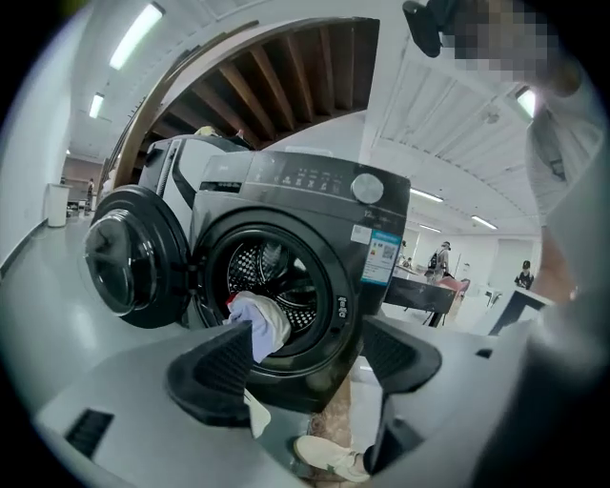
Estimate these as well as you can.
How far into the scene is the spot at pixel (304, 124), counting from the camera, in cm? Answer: The z-distance from the camera to the spot at pixel (304, 124) is 161 cm.
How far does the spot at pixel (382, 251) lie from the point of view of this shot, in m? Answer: Along the camera's viewing axis, the spot at pixel (382, 251) is 0.28 m out.
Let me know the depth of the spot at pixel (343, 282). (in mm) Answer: Seen from the camera, the spot at pixel (343, 282) lies at a depth of 297 mm.
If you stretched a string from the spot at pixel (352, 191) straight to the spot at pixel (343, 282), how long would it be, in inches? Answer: The Euclidean distance from the spot at pixel (352, 191) to the spot at pixel (343, 282) measures 8 in.
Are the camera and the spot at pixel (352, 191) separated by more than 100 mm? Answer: yes
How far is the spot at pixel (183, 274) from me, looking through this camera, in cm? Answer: In camera coordinates, the spot at pixel (183, 274) has a depth of 34 cm.
